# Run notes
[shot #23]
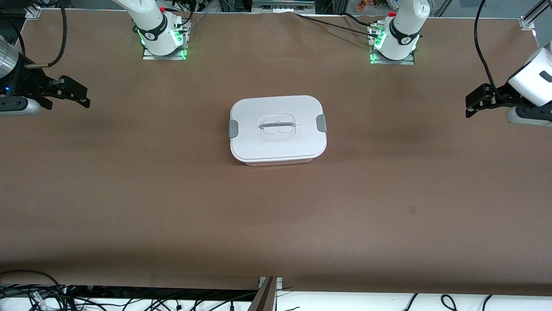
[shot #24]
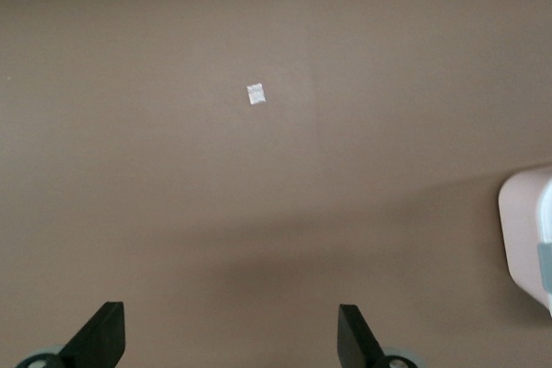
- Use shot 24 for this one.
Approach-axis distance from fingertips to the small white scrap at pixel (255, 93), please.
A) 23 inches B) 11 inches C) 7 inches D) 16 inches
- D)
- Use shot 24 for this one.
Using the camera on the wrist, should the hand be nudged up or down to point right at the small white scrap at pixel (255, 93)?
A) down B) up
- B)
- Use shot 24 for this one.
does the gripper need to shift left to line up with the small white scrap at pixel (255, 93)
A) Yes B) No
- B)
